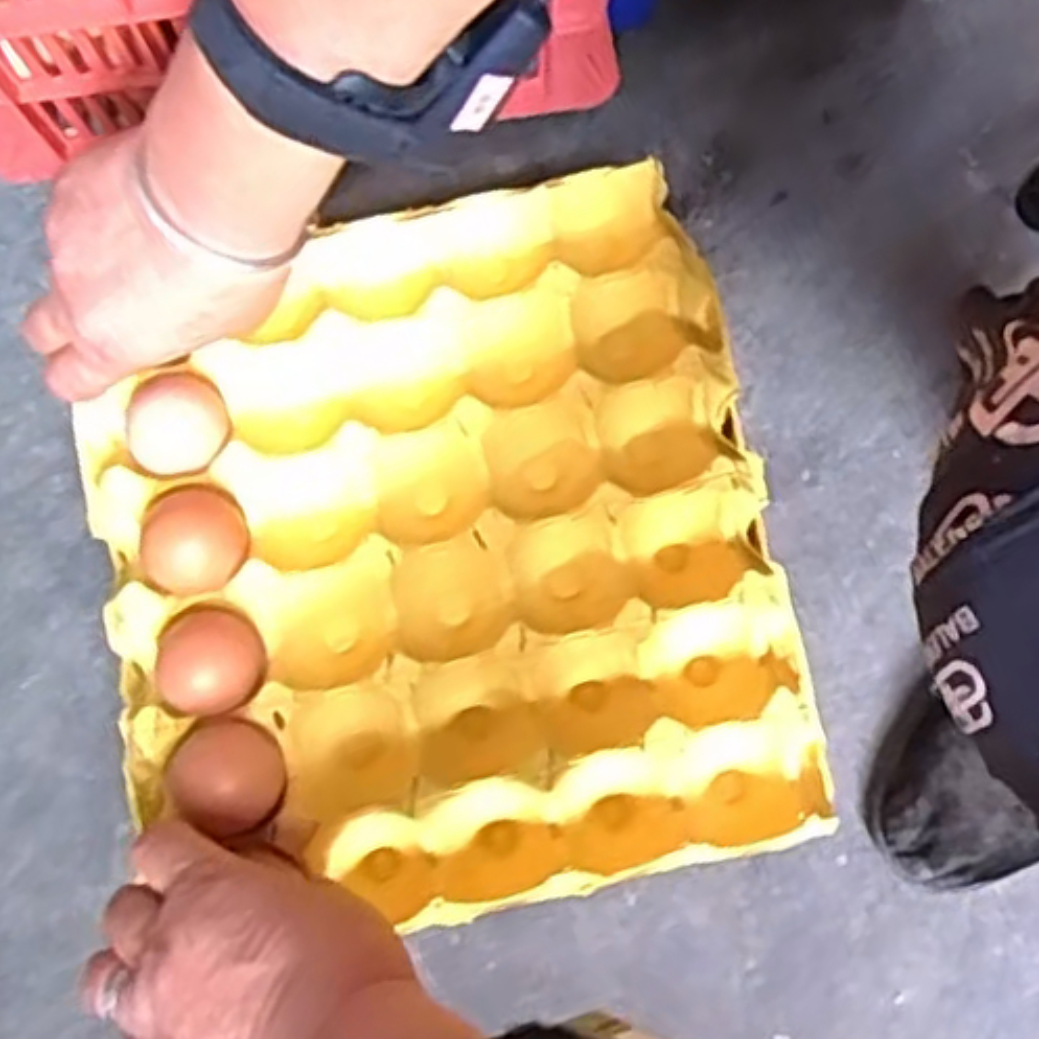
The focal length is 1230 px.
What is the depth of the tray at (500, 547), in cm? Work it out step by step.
Edges: (349, 222), (510, 906)
Real span ≈ 30.7 cm
Span in pixels = √((510 - 349)² + (906 - 222)²) = 703 px
Depth = focal length × real span / span in pixels = 1230 × 30.7 / 703 = 53.7 cm
